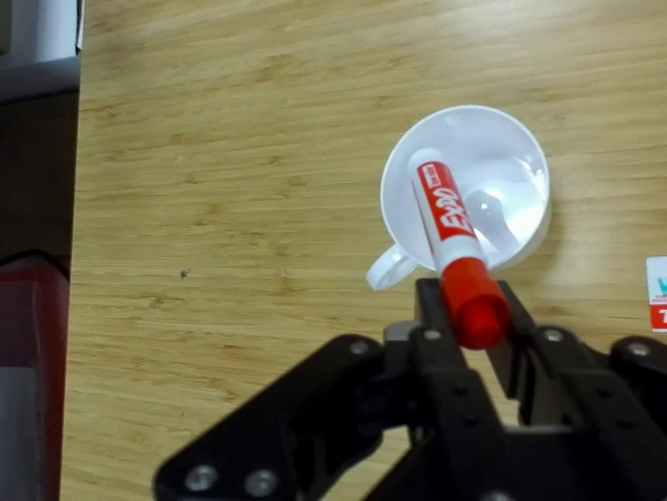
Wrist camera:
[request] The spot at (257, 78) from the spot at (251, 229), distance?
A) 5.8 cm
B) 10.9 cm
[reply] B) 10.9 cm
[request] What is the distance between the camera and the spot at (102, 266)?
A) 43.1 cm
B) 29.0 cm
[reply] A) 43.1 cm
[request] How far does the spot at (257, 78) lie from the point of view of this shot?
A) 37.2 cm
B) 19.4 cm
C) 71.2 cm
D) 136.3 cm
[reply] A) 37.2 cm
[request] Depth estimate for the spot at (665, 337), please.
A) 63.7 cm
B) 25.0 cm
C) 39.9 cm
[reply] B) 25.0 cm
